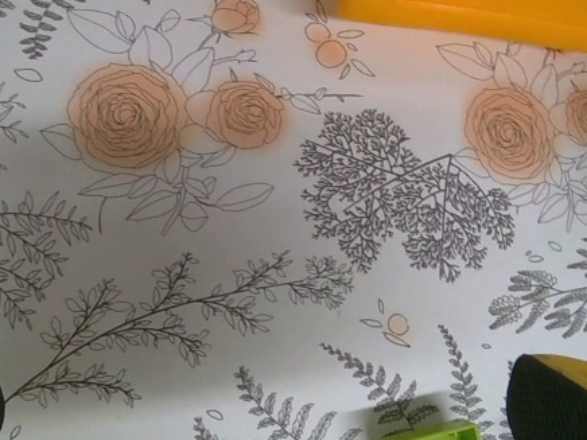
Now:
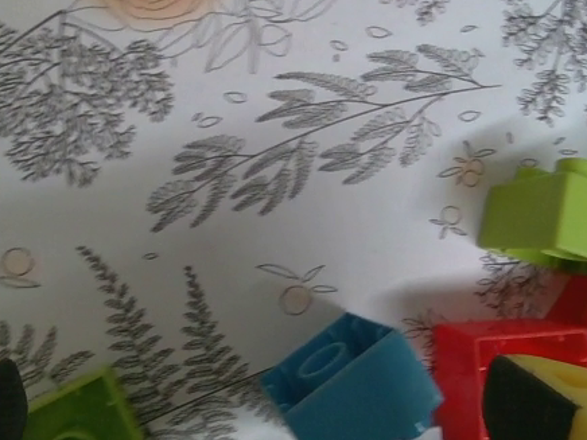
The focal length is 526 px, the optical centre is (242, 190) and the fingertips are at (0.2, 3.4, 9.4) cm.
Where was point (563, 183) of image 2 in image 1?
out of view
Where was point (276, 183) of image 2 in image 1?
[576, 317]
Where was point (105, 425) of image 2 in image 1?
out of view
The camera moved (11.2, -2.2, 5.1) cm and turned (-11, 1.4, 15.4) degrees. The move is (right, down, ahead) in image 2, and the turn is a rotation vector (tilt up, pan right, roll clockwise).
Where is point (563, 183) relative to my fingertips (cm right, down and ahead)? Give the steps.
Same point in image 1: out of view, so can't triangulate
Depth by eye ≈ 12.5 cm
Right of the camera = (x - centre x) * depth / focal length = (563 - 242) * 12.5 / 526 = 7.6 cm
Down from the camera = (y - centre y) * depth / focal length = (183 - 190) * 12.5 / 526 = -0.2 cm
From the fingertips = (right, down, depth) - fingertips = (7.6, -0.2, 12.5) - (0.2, 3.4, 9.4) = (7.4, -3.6, 3.1) cm
Between the fingers? no
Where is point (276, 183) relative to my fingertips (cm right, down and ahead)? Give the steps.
Same point in image 1: (576, 317)
Lens distortion: small
Without the rotation = (576, 317) rotated by (11, -1.4, -15.4) degrees = (563, 126)
Parallax in x = 563 - 276 = 287 px
Pixels from centre = 563 - 242 = 321 px
Depth = (focal length * move right - pixels from centre * move ahead) / parallax = (526 * 11.2 - 321 * 5.1) / 287 = (5891.2 - 1637.1) / 287 = 4254.1 / 287 = 14.8 cm
Right of the camera = (x - centre x) * depth / focal length = (276 - 242) * 14.8 / 526 = 1.0 cm
Down from the camera = (y - centre y) * depth / focal length = (183 - 190) * 14.8 / 526 = -0.2 cm
From the fingertips = (right, down, depth) - fingertips = (1.0, -0.2, 14.8) - (0.2, 3.4, 9.4) = (0.8, -3.6, 5.4) cm
Between the fingers? no
